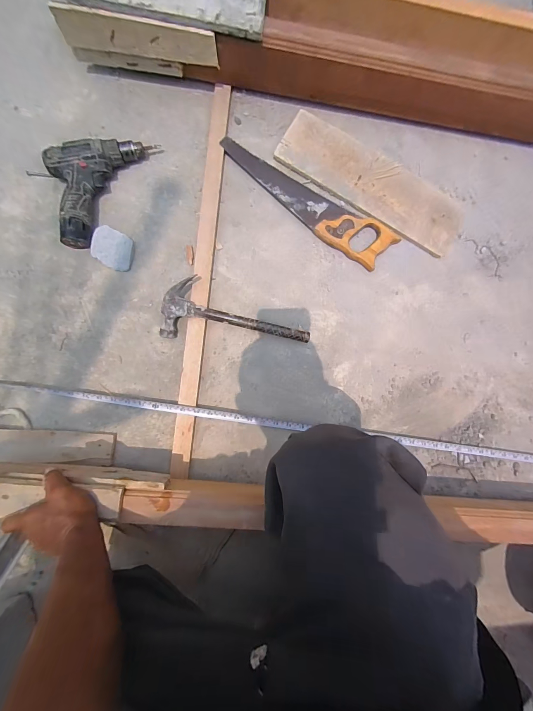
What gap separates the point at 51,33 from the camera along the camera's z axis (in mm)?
662

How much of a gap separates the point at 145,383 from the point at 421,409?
0.562m

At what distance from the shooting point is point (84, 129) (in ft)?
2.113

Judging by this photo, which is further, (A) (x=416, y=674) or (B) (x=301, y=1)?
(B) (x=301, y=1)

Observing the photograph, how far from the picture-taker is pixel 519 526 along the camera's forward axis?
54.2 centimetres

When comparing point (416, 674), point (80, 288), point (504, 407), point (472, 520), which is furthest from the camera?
point (504, 407)

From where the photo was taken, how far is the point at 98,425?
1.896 feet

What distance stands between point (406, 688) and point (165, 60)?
97.4 centimetres

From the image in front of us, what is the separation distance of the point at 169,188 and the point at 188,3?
291 mm

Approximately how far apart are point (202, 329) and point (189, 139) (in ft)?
1.381

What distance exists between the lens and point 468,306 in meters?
0.683

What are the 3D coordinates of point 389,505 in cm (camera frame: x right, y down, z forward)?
(11.8, 14.4, 29.6)

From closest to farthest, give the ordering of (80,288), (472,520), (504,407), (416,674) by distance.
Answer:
(416,674), (472,520), (80,288), (504,407)

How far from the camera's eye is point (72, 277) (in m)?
0.605

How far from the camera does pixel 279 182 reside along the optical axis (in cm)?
65.2

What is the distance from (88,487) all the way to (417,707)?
17.06 inches

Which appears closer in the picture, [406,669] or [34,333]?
[406,669]

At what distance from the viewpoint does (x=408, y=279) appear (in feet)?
2.189

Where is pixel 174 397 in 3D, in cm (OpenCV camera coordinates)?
(-17.6, 8.0, 59.3)

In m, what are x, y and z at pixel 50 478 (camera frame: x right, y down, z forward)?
(-0.301, 0.171, 0.430)

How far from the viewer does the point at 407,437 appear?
63.1 centimetres

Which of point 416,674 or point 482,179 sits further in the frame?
point 482,179

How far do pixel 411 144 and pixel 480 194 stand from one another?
0.654 feet
